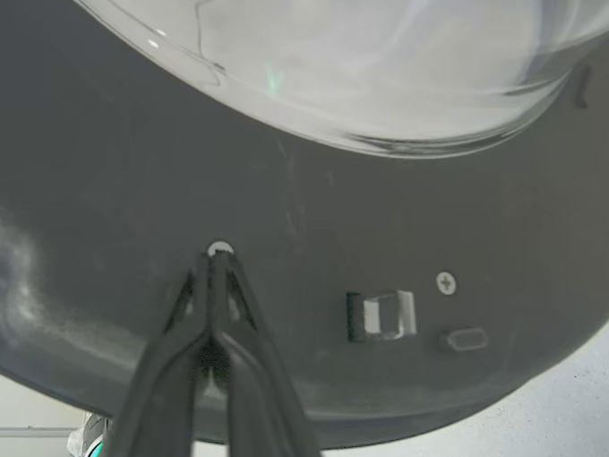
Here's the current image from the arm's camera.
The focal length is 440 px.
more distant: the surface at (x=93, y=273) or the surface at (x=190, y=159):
surface at (x=190, y=159)
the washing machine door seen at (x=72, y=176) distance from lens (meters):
0.110
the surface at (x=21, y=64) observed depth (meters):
0.109
